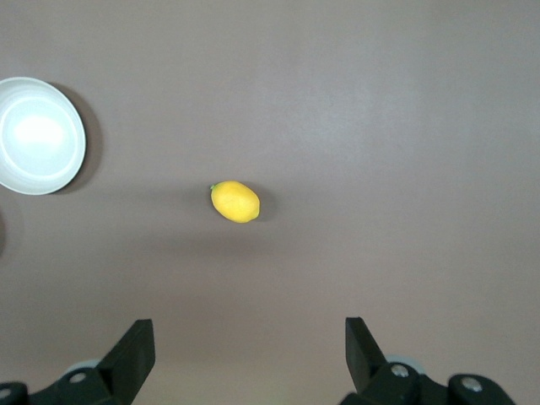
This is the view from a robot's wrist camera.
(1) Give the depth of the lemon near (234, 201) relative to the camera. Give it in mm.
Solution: 537 millimeters
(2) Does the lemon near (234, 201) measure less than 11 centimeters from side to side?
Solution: yes
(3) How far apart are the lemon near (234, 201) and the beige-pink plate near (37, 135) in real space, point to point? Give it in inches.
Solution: 14.8 inches
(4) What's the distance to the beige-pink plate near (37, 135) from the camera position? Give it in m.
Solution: 0.572 meters
